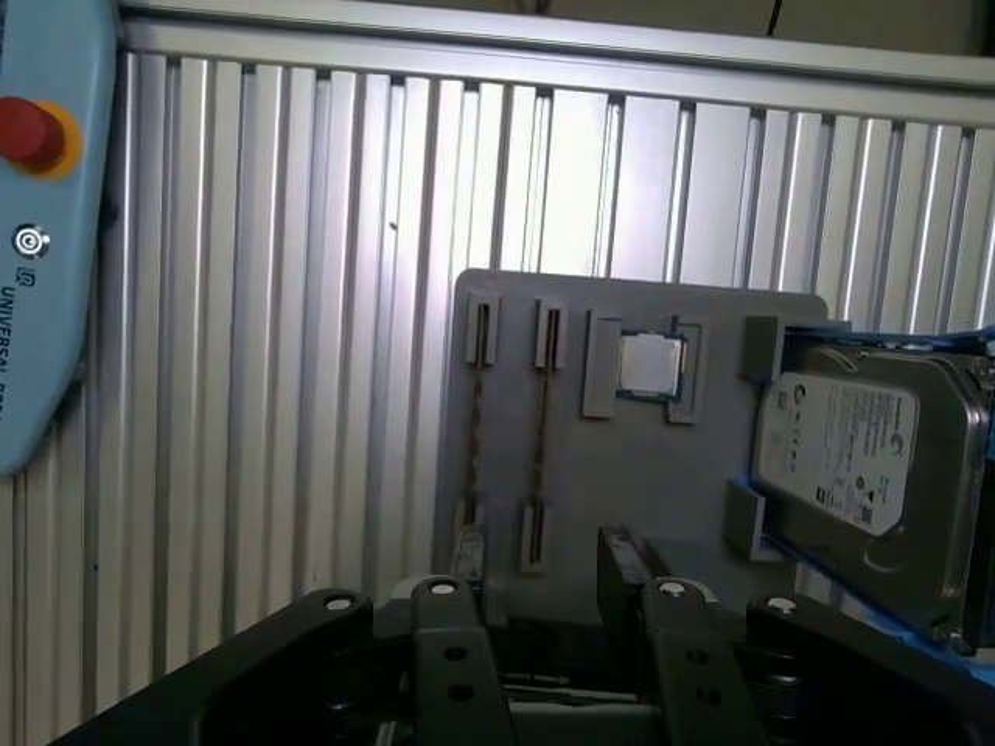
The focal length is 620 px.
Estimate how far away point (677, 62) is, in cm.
33.0
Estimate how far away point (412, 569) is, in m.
0.353
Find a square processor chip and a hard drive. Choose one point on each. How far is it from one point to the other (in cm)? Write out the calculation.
Square processor chip: at (652, 362), depth ≈ 33.0 cm
Hard drive: at (848, 451), depth ≈ 25.8 cm
Difference across the image ≈ 7.7 cm
Depth difference = 33.0 - 25.8 = 7.2 cm
Straight-line distance = sqrt(difference across the image^2 + depth difference^2) = sqrt(7.7^2 + 7.2^2) = 10.5 cm
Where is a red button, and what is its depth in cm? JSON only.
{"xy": [31, 131], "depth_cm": 27.9}
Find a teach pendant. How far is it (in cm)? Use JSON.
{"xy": [47, 233], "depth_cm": 30.2}
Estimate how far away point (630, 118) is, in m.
0.332
